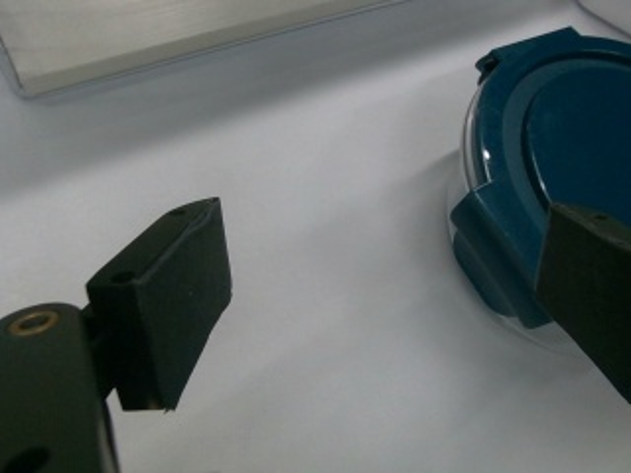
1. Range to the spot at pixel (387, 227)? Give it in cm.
The depth is 20.8cm.
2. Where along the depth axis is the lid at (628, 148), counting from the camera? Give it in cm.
Somewhere near 15.7cm.
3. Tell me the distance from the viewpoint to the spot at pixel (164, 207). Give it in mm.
198mm from the camera.
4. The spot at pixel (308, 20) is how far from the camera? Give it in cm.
The depth is 25.5cm.
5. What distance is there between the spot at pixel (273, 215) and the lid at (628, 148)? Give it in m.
0.152m or so.
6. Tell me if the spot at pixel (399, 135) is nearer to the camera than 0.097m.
No
